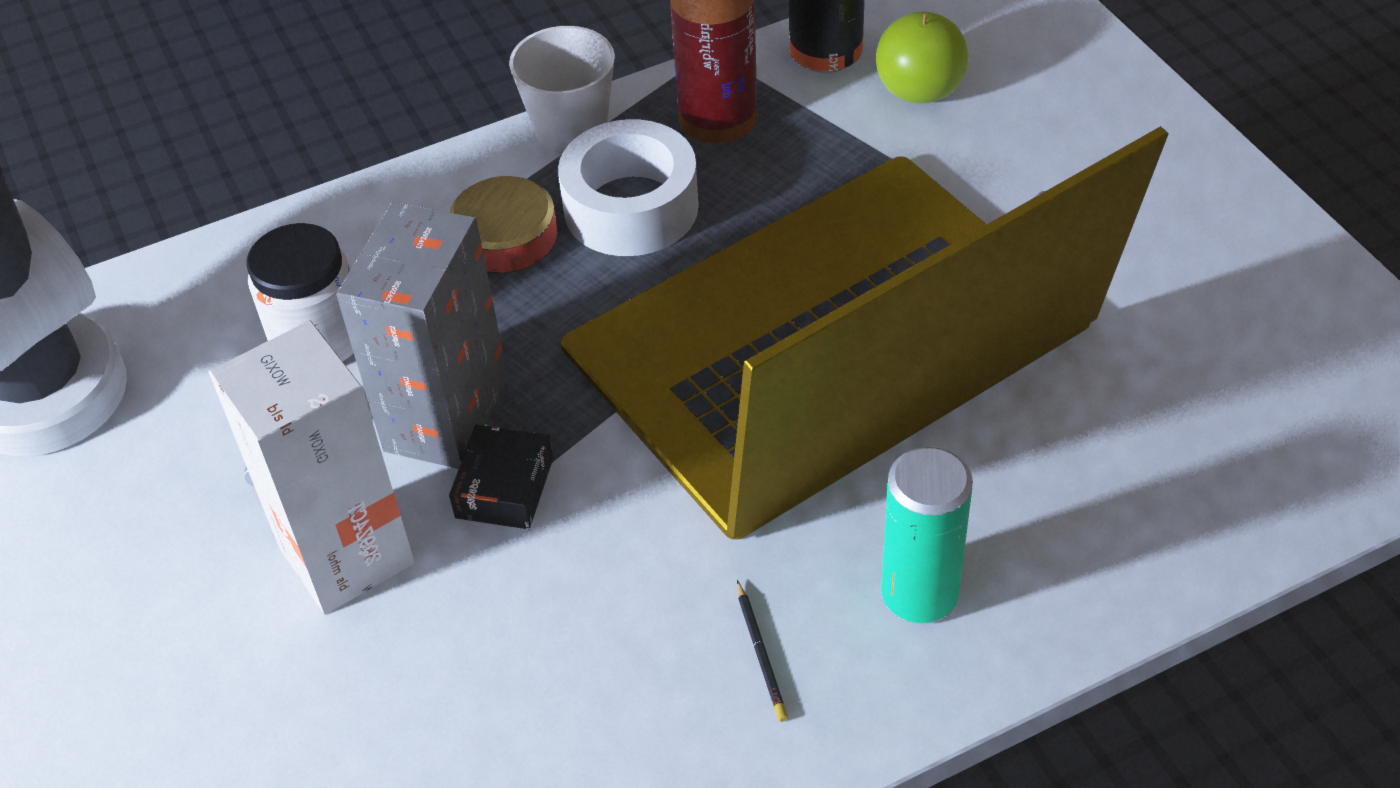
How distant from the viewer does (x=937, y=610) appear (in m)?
1.17

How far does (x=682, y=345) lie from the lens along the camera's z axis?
133.6 cm

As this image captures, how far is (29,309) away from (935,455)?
64.5 cm

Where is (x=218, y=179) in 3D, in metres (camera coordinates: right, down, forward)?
(-0.687, -0.306, 2.484)

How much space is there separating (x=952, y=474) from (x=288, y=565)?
478 mm

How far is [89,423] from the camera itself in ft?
4.30

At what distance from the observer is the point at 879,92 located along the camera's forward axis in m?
1.53

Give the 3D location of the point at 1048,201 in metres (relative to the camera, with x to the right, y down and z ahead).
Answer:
(0.225, -0.125, 1.126)

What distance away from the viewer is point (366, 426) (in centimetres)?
110.8

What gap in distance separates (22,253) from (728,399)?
511mm

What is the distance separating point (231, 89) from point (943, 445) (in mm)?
1672

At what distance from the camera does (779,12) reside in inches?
105.14

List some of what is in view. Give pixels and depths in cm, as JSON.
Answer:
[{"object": "box", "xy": [501, 476], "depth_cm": 124.0}, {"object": "can", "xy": [925, 534], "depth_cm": 109.7}]

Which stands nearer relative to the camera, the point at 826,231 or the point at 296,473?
the point at 296,473

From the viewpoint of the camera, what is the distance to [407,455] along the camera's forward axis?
50.80 inches

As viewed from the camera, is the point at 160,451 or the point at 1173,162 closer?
the point at 160,451

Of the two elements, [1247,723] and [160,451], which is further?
[1247,723]

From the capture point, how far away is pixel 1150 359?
4.339 feet
